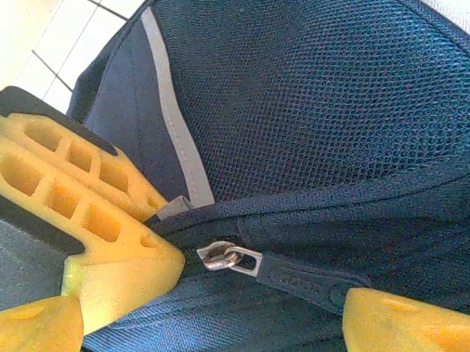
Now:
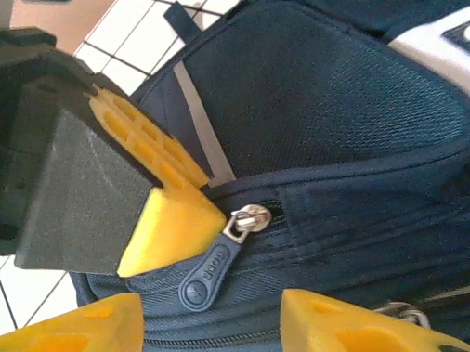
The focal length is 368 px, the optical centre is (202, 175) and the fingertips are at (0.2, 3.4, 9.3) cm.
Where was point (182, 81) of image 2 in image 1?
[150, 33]
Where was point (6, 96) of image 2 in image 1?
out of view
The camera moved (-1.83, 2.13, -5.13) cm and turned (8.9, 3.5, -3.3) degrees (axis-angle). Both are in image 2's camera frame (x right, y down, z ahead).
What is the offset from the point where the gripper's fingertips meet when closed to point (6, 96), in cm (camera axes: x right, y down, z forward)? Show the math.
Match in image 1: out of view, so can't triangulate
Depth ≈ 10.3 cm
Right of the camera = (x − centre x) × depth / focal length = (6 − 202) × 10.3 / 368 = -5.5 cm
Down from the camera = (y − centre y) × depth / focal length = (96 − 175) × 10.3 / 368 = -2.2 cm
From the fingertips = (right, down, depth) − fingertips = (-5.5, -2.2, 10.3) − (0.2, 3.4, 9.3) = (-5.7, -5.6, 1.0) cm
Between the fingers? no
